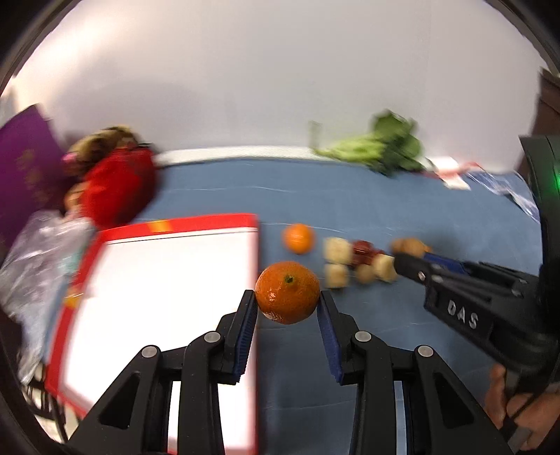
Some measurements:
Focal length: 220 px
* **width of the tangerine at pixel 286,289 in scene:** 3.3 cm
* **less depth (the tangerine at pixel 286,289 vs the red drawstring cloth pouch):** the tangerine
* **estimated 3D distance, the tangerine at pixel 286,289 to the red drawstring cloth pouch at pixel 121,182:** 33.2 cm
